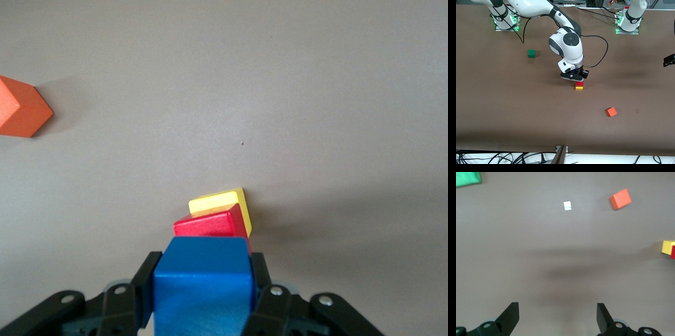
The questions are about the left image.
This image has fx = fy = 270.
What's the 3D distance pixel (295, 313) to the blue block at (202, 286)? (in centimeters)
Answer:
approx 5.0 cm
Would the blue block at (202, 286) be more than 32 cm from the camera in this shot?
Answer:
no
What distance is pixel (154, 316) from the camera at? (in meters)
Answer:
Looks like 0.141 m.
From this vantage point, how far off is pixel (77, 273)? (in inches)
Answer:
About 13.8 in.
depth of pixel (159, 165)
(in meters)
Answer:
I'd estimate 0.327 m.
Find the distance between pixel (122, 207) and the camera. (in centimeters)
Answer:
Close to 33.7 cm.
